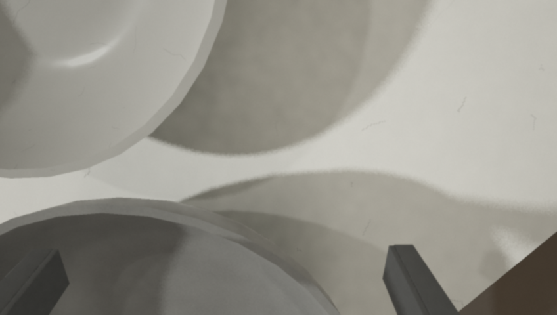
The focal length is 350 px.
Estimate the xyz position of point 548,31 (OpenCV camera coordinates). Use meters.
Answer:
(0.093, -0.044, 0.120)

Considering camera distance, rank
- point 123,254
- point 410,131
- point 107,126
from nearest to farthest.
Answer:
point 107,126, point 410,131, point 123,254

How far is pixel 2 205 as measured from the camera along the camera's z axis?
0.154 m

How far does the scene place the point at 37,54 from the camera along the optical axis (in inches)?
4.92

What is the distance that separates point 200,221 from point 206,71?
0.058 m

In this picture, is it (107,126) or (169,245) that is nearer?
(107,126)

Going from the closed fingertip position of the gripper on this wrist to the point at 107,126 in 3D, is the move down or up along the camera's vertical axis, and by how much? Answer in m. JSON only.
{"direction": "up", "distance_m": 0.038}

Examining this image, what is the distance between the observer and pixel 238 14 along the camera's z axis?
121 mm

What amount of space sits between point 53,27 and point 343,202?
12.7cm

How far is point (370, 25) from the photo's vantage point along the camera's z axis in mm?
121

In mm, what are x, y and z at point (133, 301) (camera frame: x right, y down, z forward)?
(-70, 69, 166)

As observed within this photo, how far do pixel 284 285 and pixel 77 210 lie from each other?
0.283 ft

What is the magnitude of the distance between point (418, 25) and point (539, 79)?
0.049 meters

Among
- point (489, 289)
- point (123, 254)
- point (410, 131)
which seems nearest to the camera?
point (410, 131)

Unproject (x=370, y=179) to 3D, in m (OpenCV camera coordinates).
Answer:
(0.038, 0.009, 0.142)

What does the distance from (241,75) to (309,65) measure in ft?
0.083

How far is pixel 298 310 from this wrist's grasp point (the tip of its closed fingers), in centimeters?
7.3

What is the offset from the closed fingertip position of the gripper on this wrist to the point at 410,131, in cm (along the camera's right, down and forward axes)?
(6.5, -3.8, 4.2)

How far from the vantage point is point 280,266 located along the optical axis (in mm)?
104

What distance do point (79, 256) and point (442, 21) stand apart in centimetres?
17.1

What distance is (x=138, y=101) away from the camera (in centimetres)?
11.0

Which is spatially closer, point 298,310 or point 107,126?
point 107,126

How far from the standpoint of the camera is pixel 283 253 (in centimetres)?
11.0

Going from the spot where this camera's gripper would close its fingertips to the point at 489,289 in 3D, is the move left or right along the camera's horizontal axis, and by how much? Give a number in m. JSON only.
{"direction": "right", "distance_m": 0.305}

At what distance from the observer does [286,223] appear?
152 mm

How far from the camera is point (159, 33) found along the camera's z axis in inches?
4.44
